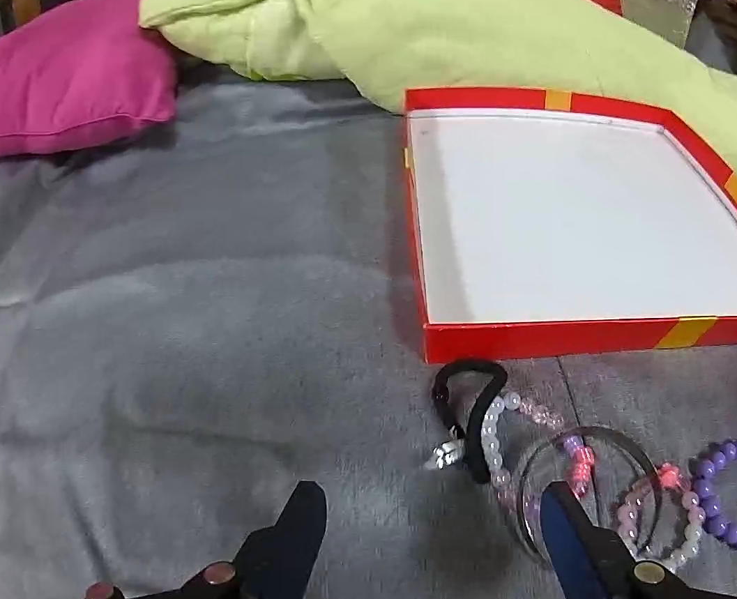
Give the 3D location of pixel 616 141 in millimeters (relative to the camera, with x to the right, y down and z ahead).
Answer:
(225, -162, 341)

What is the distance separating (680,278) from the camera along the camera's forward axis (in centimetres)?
21.6

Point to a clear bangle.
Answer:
(597, 459)

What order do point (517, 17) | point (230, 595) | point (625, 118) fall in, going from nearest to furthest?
point (230, 595) < point (517, 17) < point (625, 118)

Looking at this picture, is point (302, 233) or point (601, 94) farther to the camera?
point (601, 94)

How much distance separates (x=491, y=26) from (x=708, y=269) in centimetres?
27.1

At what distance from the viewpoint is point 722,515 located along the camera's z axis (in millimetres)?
121

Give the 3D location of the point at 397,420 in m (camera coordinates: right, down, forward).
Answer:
(0.012, 0.050, 0.173)

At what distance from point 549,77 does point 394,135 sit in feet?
0.508

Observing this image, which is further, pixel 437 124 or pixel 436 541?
pixel 437 124

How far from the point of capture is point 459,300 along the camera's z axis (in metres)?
0.217

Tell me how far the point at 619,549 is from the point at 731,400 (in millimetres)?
165

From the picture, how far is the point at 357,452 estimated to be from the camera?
16.3 cm

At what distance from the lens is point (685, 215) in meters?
0.264

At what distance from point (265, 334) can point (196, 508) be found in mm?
92

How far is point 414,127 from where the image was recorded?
35.4cm

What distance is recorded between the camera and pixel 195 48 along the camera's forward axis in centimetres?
36.5

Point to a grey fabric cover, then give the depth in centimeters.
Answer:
[164, 334], 21.7 centimeters

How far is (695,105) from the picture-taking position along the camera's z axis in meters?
0.313
